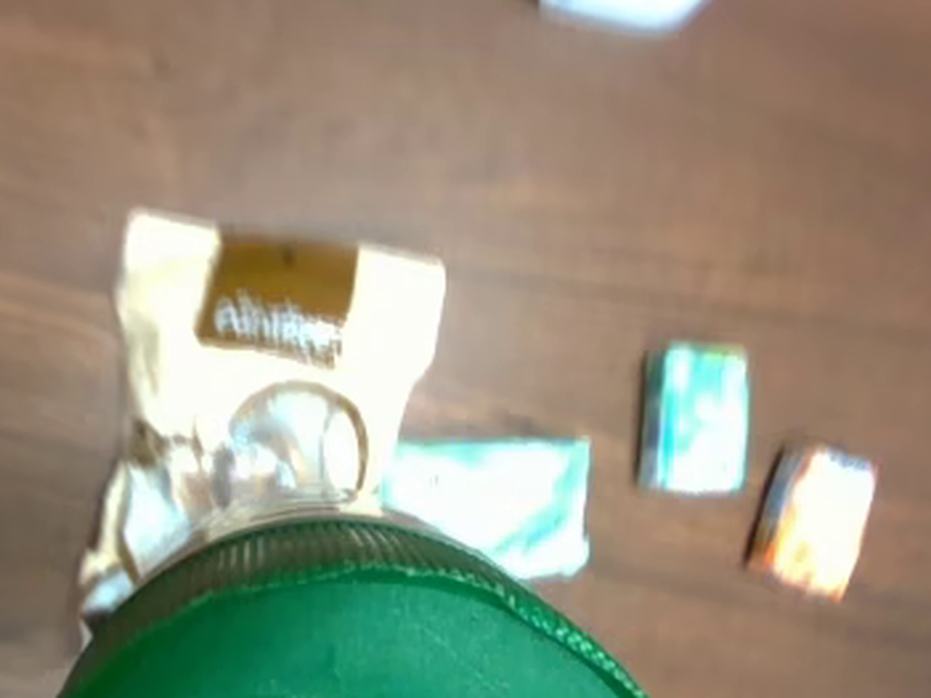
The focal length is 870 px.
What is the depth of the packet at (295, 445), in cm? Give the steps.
Real size ≈ 13.0 cm
Endpoints: (129, 419), (391, 460)
Apparent size = √((391 - 129)² + (460 - 419)²) = 265 px
Depth = focal length · real size / apparent size = 870 · 13.0 / 265 = 42.7 cm
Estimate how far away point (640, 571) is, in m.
0.493
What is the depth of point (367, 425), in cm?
43.0
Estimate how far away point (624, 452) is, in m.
0.489
